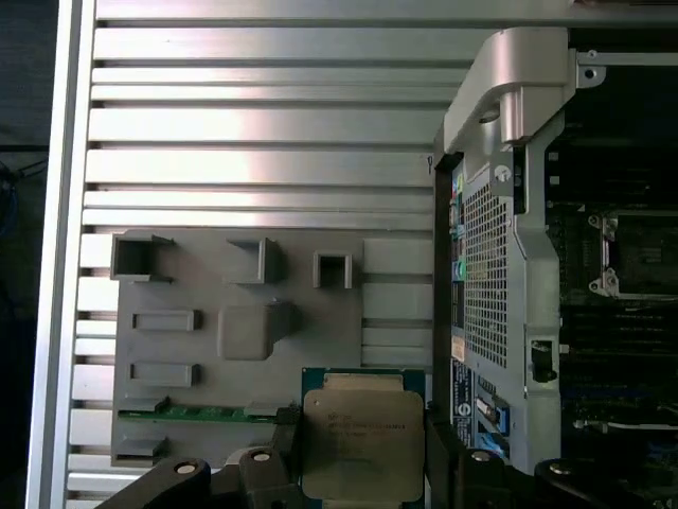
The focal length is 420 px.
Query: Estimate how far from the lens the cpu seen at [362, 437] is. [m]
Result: 0.148 m
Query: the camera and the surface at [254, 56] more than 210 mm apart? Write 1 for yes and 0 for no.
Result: 1
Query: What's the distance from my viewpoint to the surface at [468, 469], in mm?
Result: 106 mm
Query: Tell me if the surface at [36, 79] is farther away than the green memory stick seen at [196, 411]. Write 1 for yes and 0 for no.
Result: 1
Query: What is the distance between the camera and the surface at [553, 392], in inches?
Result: 7.9 in
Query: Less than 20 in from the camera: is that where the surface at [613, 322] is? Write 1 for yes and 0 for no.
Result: 1
